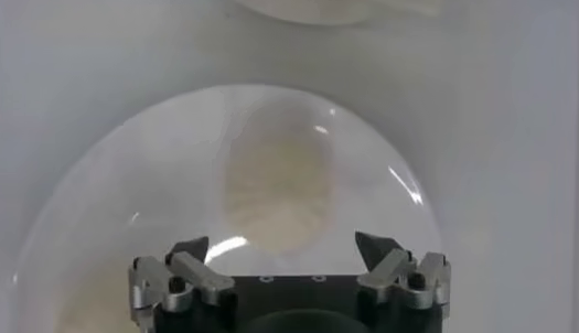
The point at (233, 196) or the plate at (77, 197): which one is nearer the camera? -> It's the plate at (77, 197).
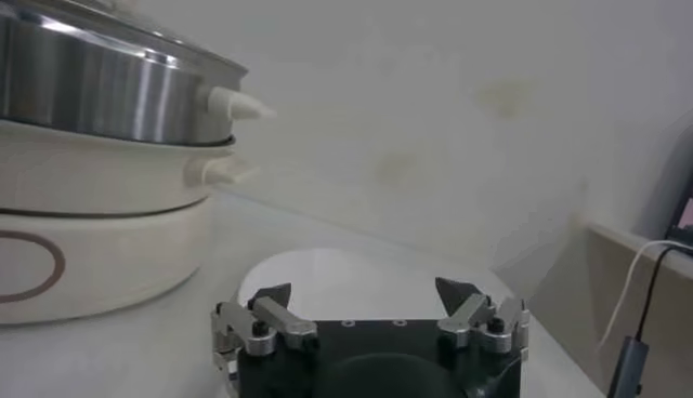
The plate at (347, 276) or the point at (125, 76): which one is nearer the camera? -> It's the point at (125, 76).
